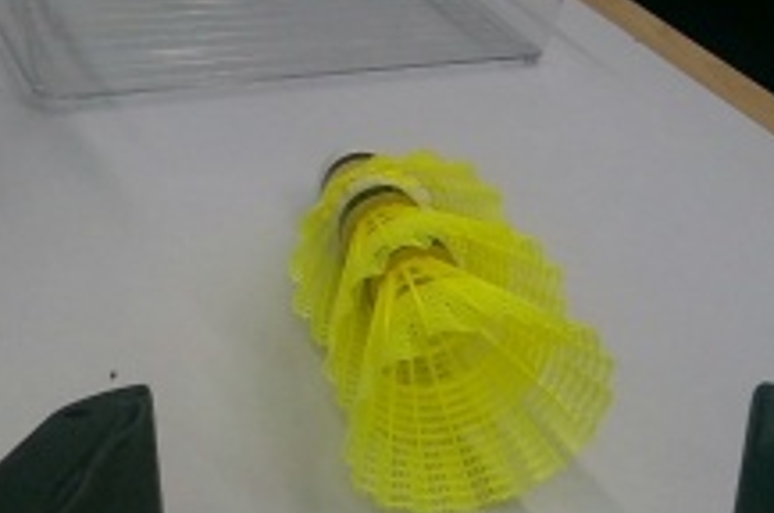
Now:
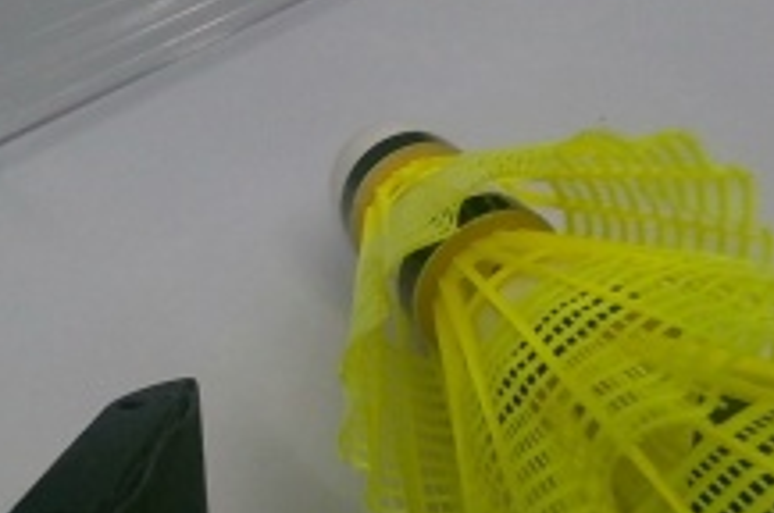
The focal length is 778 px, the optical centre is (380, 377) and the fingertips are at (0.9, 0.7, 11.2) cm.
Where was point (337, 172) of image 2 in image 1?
[325, 166]
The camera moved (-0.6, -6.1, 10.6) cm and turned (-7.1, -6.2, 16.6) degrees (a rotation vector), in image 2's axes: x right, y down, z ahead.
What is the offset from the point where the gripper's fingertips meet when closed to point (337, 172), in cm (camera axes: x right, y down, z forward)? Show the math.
Match in image 1: (325, 166)
Lens distortion: small
With the camera's turn undone = (325, 166) rotated by (7.1, 6.2, -16.6) degrees = (333, 75)
Disparity in y = 75 - 172 = -97 px
Pixels from centre = 75 - 377 = -302 px
Depth = (focal length * move down - pixels from centre * move ahead) / disparity = (778 * (-6.1) - (-302) * 10.6) / (-97) = (-4745.8 - (-3201.2)) / (-97) = -1544.6 / (-97) = 15.9 cm
Right of the camera = (x - centre x) * depth / focal length = (337 - 380) * 15.9 / 778 = -0.9 cm
Down from the camera = (y - centre y) * depth / focal length = (172 - 377) * 15.9 / 778 = -4.2 cm
Offset = (right, down, depth) - fingertips = (-0.9, -4.2, 15.9) - (0.9, 0.7, 11.2) = (-1.8, -4.9, 4.7) cm
Between the fingers? no
